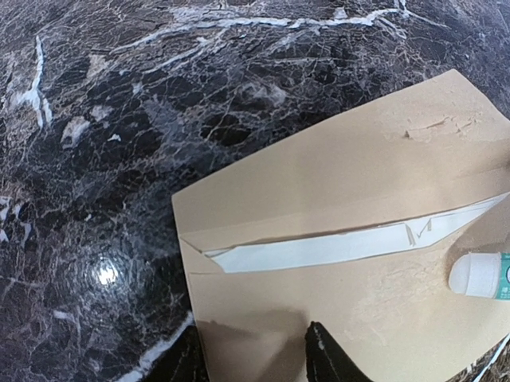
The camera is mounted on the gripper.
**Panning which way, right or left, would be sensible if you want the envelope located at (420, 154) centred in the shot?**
right

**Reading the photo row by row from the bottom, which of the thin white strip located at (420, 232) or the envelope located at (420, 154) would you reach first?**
the thin white strip

